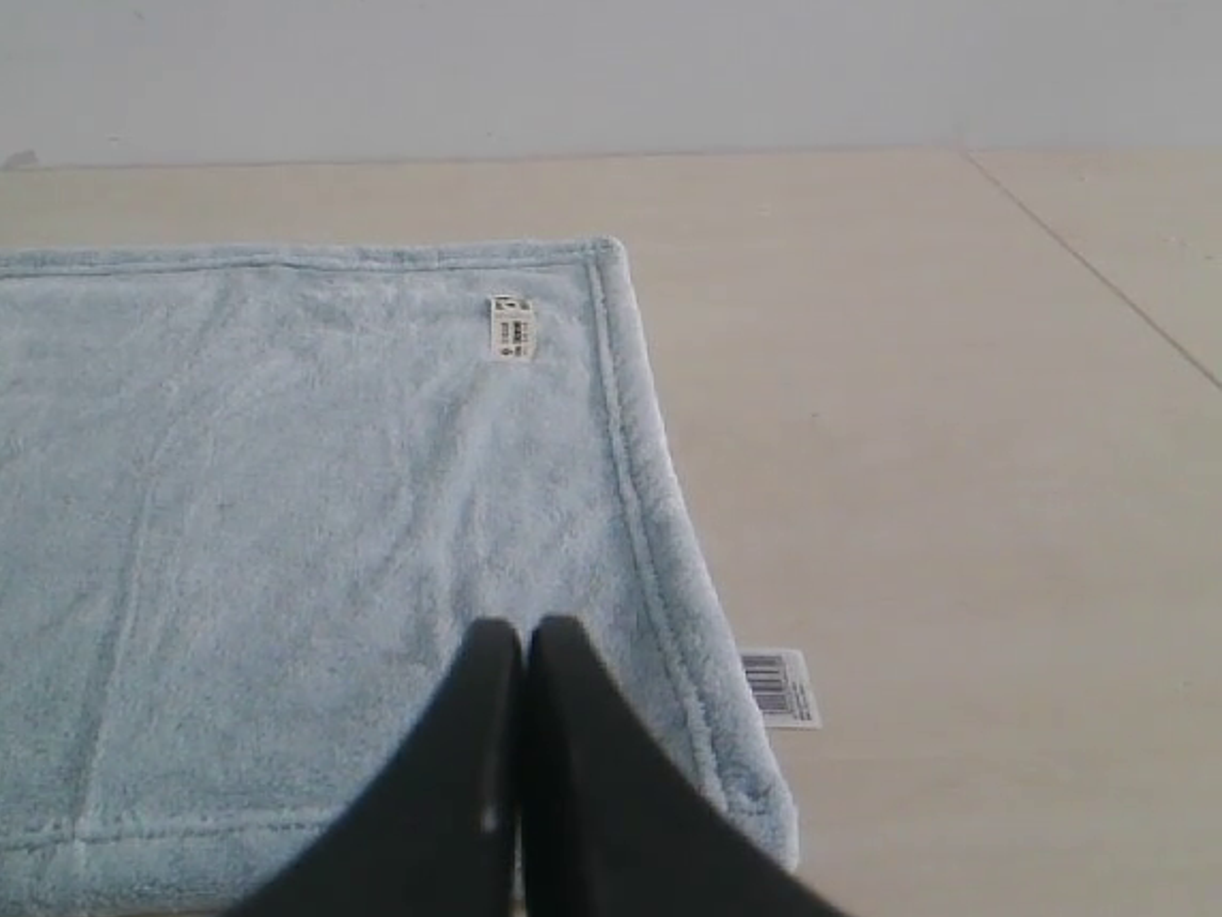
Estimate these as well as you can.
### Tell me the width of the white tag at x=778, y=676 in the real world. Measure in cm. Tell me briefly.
About 1.8 centimetres.

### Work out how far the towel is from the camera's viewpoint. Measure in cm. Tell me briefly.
Close to 38.6 centimetres.

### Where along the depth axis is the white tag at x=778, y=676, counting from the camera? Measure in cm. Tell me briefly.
Somewhere near 33.2 centimetres.

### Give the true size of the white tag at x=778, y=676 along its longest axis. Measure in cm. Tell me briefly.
That's around 2.6 centimetres.

